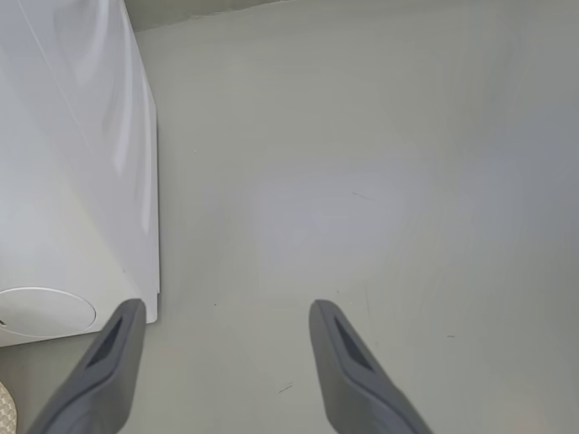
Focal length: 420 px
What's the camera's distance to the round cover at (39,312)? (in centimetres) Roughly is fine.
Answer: The camera is 36 centimetres from the round cover at (39,312).
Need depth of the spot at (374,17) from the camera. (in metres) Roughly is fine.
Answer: It's roughly 0.87 metres from the lens.
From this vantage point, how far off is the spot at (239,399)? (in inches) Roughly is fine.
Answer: It's 15 inches away.
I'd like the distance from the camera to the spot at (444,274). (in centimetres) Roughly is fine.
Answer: 46 centimetres or so.
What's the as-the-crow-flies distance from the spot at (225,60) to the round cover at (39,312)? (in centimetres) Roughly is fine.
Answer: It's about 60 centimetres.
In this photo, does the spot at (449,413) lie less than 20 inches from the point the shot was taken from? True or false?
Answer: true
